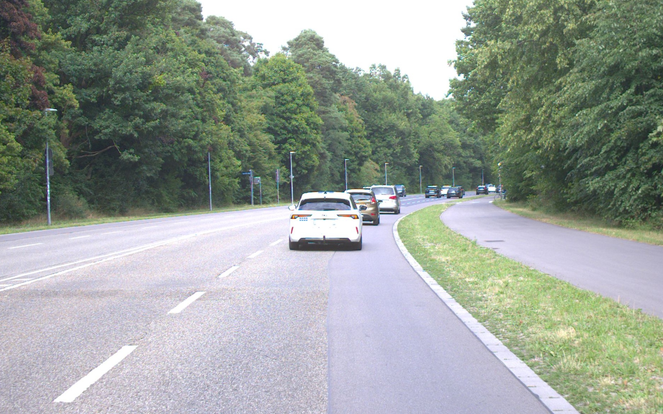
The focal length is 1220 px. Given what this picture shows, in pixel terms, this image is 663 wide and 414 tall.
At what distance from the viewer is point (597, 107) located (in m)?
38.2

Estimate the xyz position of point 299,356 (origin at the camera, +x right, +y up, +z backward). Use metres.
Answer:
(-0.28, -1.32, -10.88)

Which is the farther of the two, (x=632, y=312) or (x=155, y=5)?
(x=155, y=5)

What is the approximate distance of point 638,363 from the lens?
32.9 ft

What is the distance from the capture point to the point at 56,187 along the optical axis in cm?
6780

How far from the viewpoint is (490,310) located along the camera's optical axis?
14986 mm

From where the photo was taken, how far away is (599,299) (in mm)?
15266

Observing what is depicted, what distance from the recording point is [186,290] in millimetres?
17569

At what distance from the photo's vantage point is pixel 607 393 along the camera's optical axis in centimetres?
887

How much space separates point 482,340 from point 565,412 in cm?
388

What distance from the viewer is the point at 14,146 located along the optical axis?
164ft

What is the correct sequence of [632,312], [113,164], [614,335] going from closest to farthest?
[614,335] < [632,312] < [113,164]

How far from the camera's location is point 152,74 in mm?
67727

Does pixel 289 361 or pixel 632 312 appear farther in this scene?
pixel 632 312

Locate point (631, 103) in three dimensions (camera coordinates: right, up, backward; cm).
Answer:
(916, 315, -3735)

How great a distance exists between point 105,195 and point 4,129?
75.7 ft

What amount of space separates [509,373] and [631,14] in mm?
29597

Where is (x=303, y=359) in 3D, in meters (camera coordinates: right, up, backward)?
(-0.25, -1.32, -10.68)

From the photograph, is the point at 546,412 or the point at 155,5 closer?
the point at 546,412

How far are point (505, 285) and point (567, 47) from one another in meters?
31.7

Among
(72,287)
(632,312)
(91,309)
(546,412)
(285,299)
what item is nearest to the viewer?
(546,412)

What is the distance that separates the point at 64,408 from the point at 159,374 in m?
1.55

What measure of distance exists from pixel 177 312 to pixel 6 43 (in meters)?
50.1
